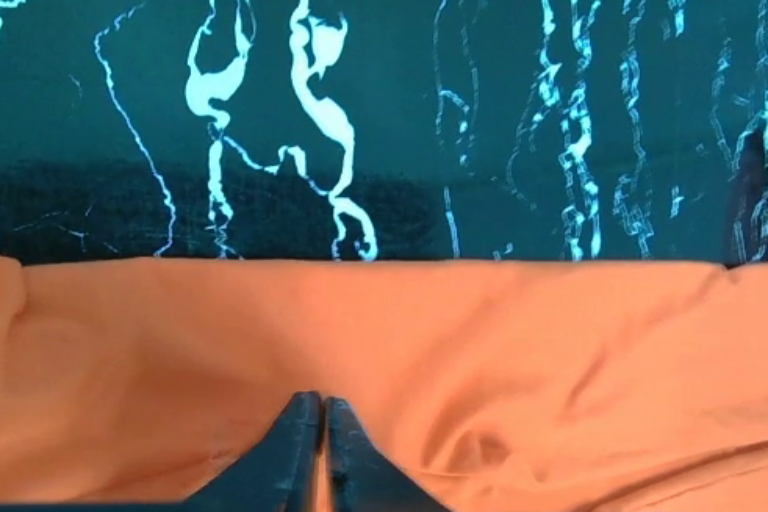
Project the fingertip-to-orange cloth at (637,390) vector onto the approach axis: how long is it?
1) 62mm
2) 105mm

2)

